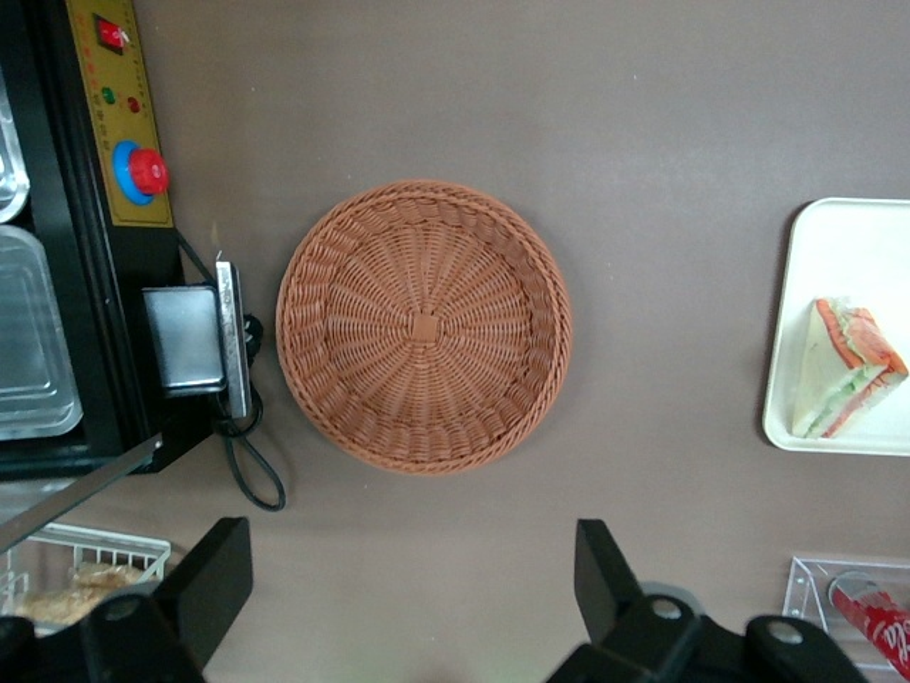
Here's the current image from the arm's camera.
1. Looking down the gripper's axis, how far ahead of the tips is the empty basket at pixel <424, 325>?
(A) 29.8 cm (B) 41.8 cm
B
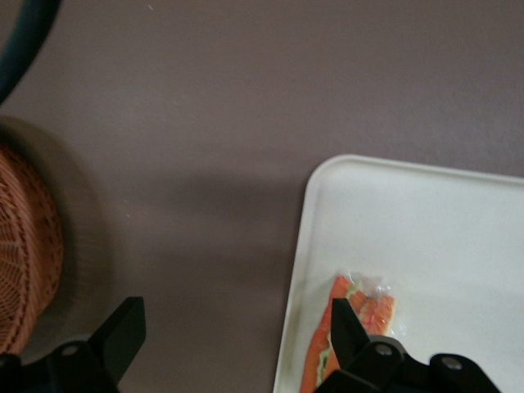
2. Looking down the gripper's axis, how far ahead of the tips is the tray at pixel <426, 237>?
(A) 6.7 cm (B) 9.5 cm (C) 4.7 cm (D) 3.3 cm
B
